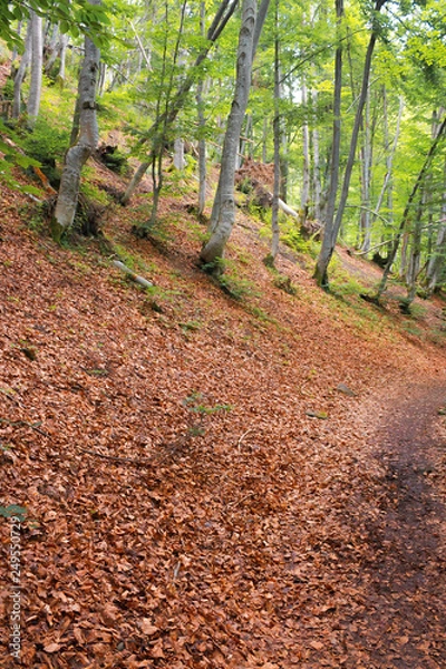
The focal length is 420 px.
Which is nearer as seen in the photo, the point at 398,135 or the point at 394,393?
the point at 394,393

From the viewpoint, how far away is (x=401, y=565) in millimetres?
4336

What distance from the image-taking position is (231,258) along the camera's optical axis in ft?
44.8

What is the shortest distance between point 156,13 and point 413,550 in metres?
23.7

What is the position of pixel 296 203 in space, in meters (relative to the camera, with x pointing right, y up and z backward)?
(7.16, 12.85, -41.25)

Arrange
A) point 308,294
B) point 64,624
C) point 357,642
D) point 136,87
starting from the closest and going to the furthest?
point 64,624
point 357,642
point 136,87
point 308,294

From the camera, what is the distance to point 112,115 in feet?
28.5

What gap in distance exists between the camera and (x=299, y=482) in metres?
5.70

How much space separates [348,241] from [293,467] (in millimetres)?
35756

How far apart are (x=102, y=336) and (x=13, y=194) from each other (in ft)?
13.4

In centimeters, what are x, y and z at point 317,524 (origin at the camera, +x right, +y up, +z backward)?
(110, -222, -491)

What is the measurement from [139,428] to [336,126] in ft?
45.3

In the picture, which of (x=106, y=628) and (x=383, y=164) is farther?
(x=383, y=164)

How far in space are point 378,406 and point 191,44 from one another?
348 inches

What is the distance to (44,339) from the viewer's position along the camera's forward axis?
5.51 m

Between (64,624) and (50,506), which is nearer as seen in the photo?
(64,624)

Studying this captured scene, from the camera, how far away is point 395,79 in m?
15.0

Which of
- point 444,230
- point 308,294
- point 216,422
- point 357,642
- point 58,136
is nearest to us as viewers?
point 357,642

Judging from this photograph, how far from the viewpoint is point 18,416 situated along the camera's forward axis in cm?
412

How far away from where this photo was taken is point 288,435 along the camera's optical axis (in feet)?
22.2

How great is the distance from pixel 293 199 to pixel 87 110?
34976mm

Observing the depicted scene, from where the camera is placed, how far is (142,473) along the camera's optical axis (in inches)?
178

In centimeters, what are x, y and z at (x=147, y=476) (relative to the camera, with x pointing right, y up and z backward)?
(-81, -153, -453)
